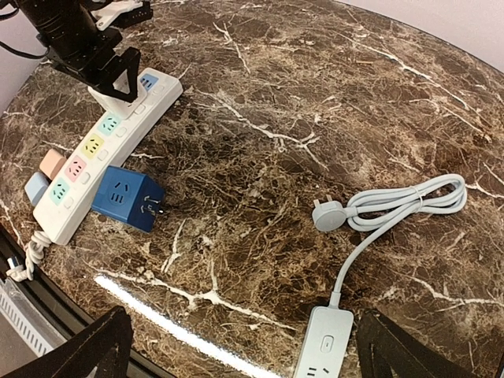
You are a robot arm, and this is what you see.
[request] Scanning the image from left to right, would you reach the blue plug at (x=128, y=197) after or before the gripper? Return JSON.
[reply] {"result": "before"}
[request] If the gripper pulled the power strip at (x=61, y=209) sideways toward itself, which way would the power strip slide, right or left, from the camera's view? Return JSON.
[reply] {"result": "right"}
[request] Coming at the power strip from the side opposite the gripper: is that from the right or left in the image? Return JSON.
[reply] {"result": "left"}
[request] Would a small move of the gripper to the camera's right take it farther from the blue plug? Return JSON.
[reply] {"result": "yes"}
